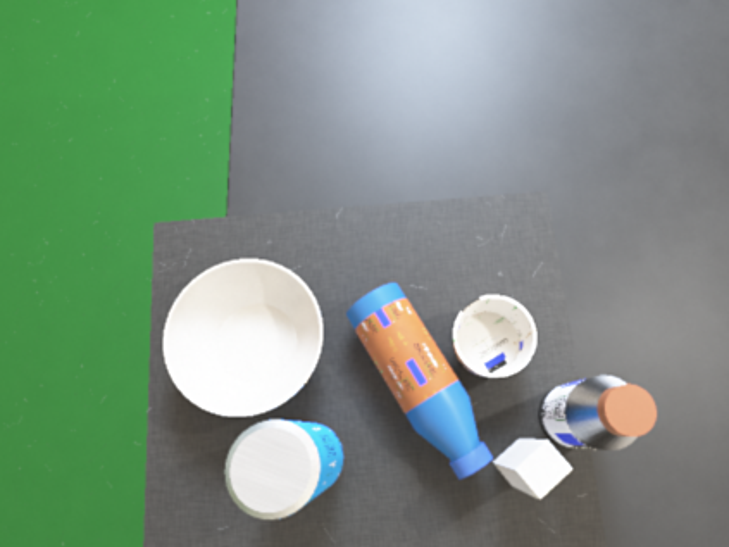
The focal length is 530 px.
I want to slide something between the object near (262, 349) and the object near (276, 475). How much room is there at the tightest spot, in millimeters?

17 mm

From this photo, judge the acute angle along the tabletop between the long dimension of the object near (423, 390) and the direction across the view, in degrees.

60°

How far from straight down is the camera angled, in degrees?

17°

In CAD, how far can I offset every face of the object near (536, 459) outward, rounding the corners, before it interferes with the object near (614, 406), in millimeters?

18 mm

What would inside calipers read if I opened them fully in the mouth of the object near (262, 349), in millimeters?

118 mm

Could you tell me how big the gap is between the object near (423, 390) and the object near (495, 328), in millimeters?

10 mm

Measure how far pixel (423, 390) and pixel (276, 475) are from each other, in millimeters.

132 mm

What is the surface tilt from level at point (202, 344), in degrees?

46°

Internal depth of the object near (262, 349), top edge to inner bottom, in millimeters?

39 mm

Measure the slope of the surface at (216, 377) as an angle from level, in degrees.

44°

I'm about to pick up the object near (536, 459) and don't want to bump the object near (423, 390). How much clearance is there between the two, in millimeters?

6 mm

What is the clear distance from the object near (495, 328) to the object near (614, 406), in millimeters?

31 mm

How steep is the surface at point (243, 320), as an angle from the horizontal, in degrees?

0°

